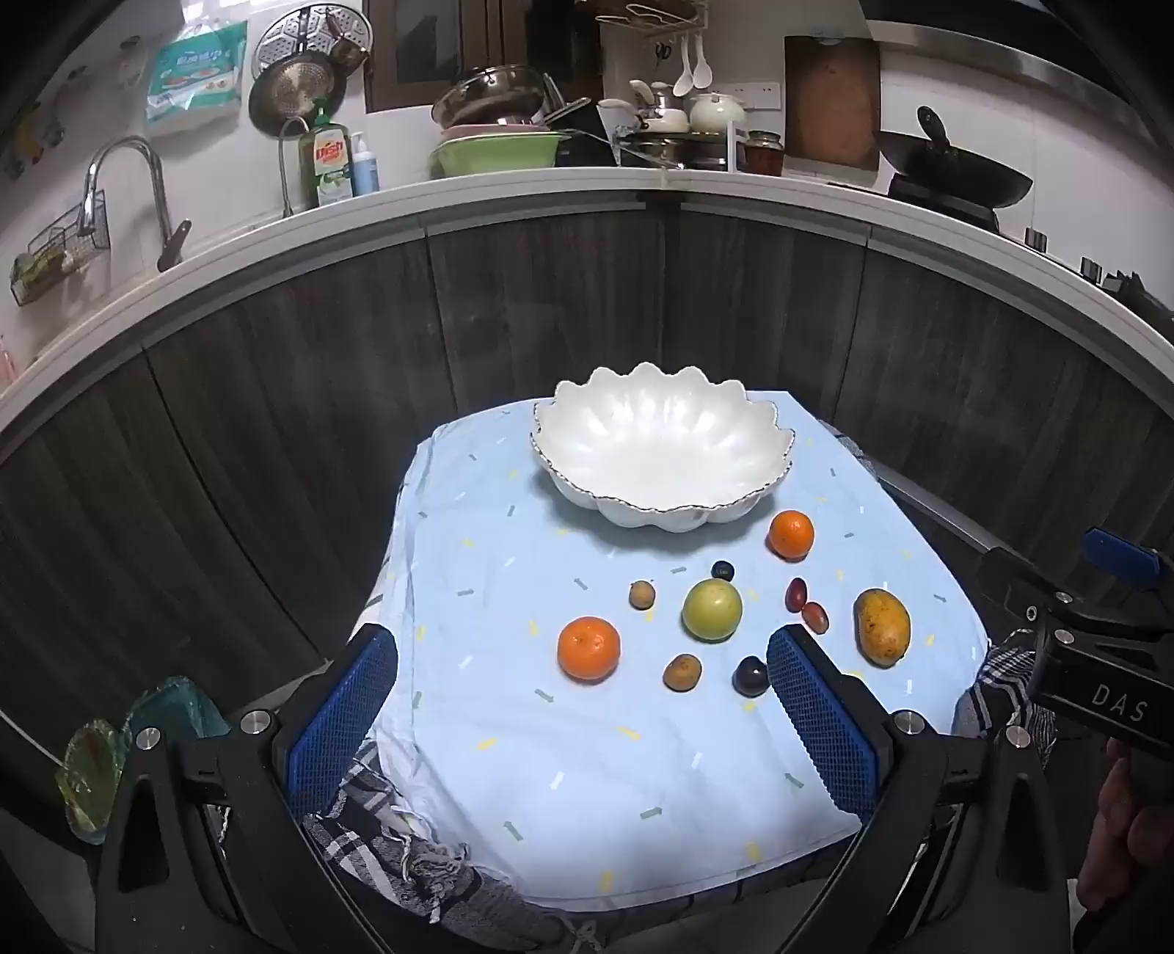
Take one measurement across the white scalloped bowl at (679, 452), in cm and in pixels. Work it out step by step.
Real size ≈ 27.2 cm
Opposite edges: (531, 432), (789, 461)
Apparent size = √((789 - 531)² + (461 - 432)²) = 260 px
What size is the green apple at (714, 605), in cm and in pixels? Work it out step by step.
Real size ≈ 4.8 cm
Opposite edges: (698, 637), (727, 581)
Apparent size = √((727 - 698)² + (637 - 581)²) = 63 px
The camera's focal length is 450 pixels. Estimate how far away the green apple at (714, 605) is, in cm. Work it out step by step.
Depth = focal length · real size / apparent size = 450 · 4.8 / 63 = 34.3 cm
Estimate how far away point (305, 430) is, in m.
0.52
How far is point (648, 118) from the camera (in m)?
0.92
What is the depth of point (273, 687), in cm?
66.5
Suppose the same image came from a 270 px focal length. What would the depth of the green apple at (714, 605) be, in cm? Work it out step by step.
Depth = focal length · real size / apparent size = 270 · 4.8 / 63 = 20.6 cm
